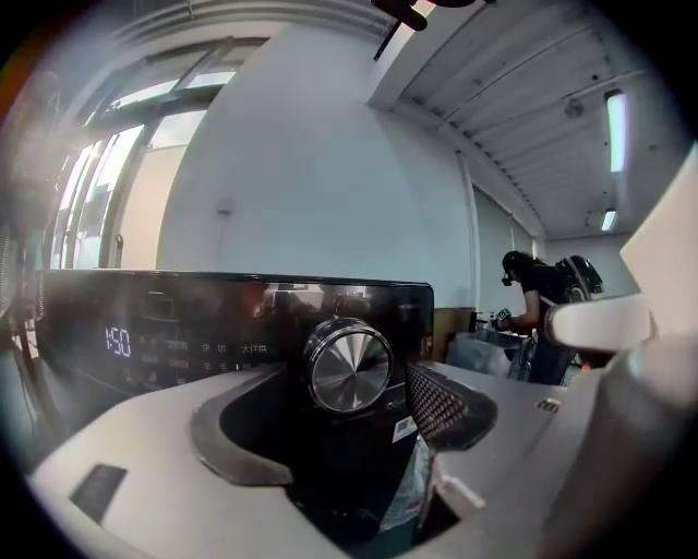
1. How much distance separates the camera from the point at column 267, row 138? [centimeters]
73.9 cm
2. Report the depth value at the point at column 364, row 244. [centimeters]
96.4 cm
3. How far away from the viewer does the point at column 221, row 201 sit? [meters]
0.683 m
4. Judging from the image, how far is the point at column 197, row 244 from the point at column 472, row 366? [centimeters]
183.5 cm
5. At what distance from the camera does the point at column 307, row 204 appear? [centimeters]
84.1 cm
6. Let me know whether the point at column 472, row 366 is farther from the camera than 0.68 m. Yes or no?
yes
